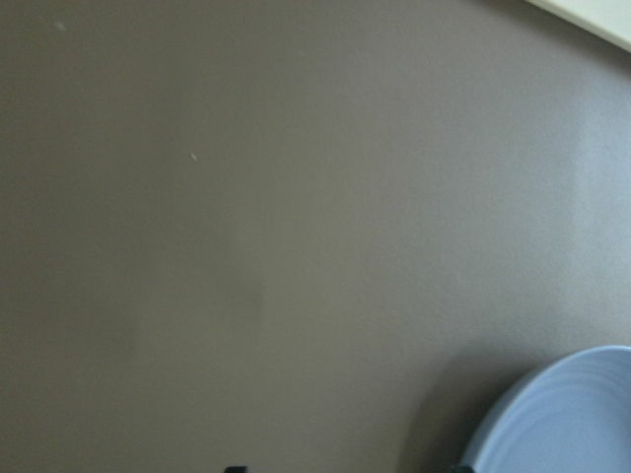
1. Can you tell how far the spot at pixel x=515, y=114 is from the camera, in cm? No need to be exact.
28
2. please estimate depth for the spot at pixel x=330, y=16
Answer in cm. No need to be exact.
24
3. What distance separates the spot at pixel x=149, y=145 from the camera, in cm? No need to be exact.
20
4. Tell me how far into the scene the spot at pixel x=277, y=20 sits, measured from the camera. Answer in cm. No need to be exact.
23
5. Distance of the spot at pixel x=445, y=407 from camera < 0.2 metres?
Nope.
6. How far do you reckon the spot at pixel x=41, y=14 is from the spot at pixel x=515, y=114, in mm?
252
